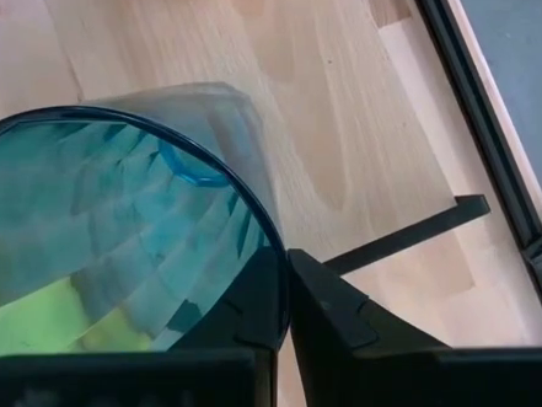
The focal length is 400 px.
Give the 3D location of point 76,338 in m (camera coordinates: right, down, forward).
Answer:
(-0.062, 0.043, 0.124)

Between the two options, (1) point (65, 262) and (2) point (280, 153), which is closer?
(1) point (65, 262)

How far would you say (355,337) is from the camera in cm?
6.4

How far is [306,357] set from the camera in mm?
86

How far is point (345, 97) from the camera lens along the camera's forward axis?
0.261 m

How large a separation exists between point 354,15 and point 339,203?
123 millimetres

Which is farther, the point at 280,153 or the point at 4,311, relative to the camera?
the point at 280,153

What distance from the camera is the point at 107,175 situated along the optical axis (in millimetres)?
144

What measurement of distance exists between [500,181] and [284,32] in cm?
27.5

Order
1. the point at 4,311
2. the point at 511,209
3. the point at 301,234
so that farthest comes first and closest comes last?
the point at 511,209 → the point at 301,234 → the point at 4,311

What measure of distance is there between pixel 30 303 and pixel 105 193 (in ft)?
0.144

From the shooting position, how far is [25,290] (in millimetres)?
121

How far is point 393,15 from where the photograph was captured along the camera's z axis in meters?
0.409

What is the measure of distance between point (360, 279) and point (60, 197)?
12.95 inches

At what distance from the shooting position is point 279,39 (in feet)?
0.856

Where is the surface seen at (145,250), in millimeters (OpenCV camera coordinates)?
(-48, 18, 151)

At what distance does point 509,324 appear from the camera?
40.8 centimetres

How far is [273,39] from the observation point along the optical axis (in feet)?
0.856

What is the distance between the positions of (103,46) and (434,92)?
12.35 inches

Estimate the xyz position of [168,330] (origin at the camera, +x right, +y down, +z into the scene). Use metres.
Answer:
(-0.034, 0.042, 0.132)

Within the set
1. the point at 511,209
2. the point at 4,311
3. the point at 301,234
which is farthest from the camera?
the point at 511,209

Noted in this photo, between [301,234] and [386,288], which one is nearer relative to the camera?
[301,234]
